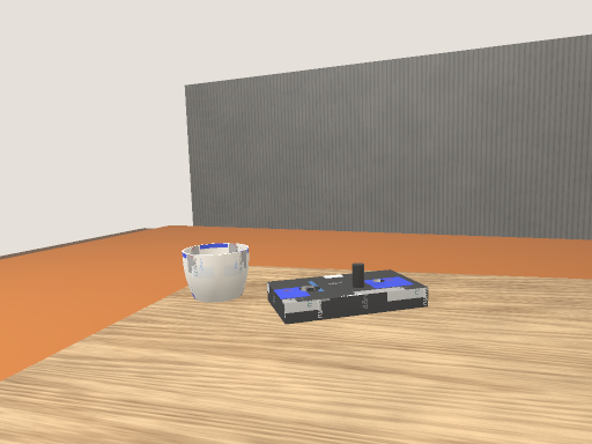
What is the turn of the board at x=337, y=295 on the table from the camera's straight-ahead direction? 75 deg
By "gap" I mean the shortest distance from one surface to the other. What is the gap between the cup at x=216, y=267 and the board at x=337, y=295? 2.4 cm
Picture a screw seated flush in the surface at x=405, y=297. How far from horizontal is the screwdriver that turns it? 0 deg
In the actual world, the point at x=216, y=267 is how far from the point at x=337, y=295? 11.2 cm
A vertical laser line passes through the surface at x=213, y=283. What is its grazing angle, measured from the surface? 12 deg
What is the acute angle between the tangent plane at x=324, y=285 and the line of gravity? 89 deg
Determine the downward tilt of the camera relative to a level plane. 7 deg
